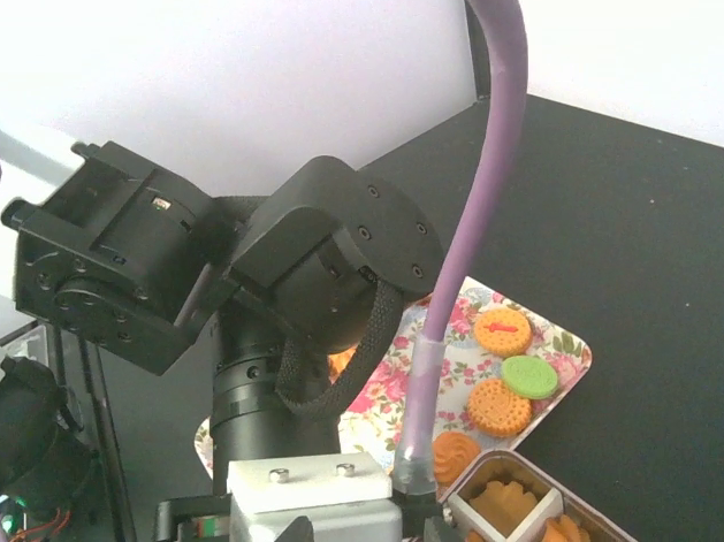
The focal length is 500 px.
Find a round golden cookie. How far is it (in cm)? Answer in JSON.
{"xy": [504, 329], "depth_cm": 43.3}
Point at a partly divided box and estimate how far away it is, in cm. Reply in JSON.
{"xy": [501, 466], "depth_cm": 33.0}
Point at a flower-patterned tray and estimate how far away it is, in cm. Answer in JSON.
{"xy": [372, 418], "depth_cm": 42.1}
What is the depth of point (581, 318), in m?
0.442
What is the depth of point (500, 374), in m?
0.419
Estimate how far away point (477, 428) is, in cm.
38.7
